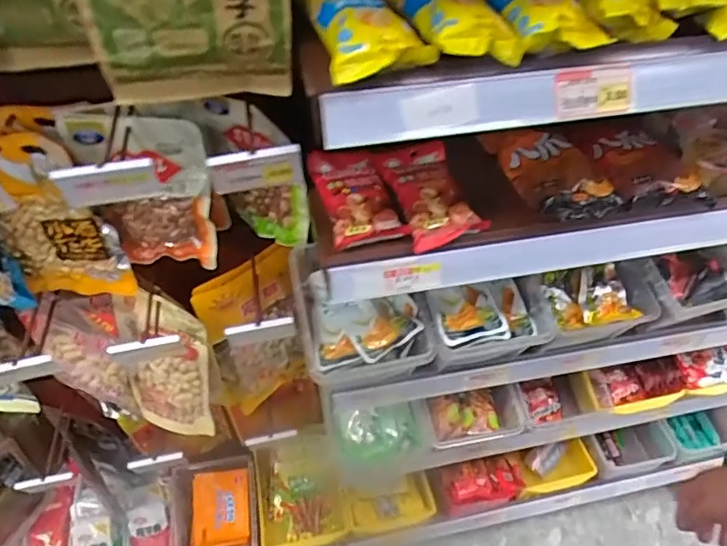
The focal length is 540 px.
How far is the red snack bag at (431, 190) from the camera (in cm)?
63.8
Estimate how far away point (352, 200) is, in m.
0.62
